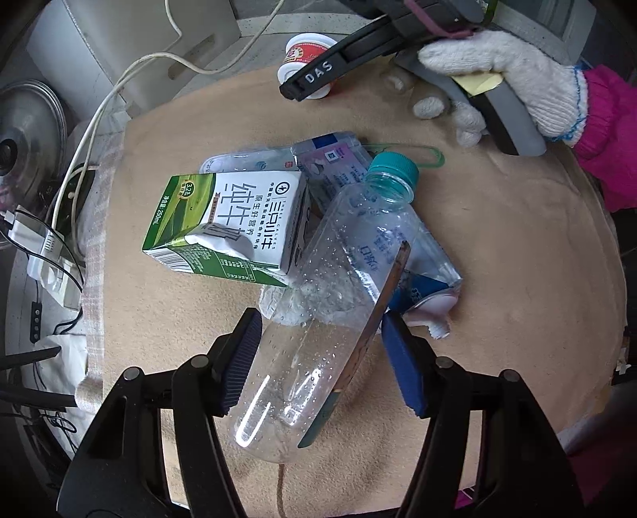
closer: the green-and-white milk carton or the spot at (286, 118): The green-and-white milk carton.
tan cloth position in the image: (518, 247)
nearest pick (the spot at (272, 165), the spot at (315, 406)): The spot at (315, 406).
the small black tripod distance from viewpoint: Not in view.
